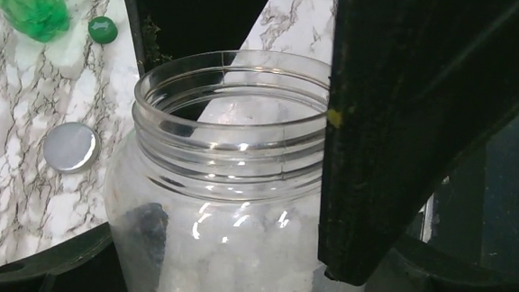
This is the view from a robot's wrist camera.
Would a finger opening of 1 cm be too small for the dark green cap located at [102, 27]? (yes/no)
Yes.
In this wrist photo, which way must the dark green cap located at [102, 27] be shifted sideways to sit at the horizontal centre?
right
